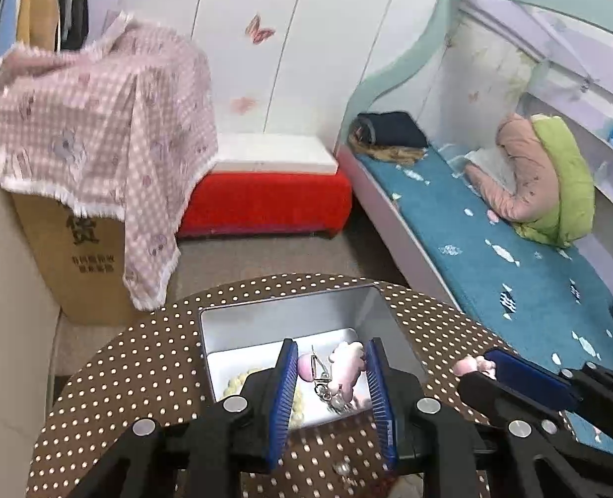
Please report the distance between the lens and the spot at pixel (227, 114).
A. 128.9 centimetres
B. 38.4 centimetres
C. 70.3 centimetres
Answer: A.
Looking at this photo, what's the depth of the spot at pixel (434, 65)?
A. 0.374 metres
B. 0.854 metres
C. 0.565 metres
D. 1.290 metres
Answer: D.
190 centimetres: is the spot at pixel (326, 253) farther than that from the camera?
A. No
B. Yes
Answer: A.
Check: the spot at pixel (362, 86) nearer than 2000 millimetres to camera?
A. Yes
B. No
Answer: A.
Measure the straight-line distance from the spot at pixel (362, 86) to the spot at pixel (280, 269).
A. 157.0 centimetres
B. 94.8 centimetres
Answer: B.
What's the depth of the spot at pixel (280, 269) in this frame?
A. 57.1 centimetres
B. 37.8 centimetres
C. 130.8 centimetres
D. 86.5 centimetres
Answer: C.
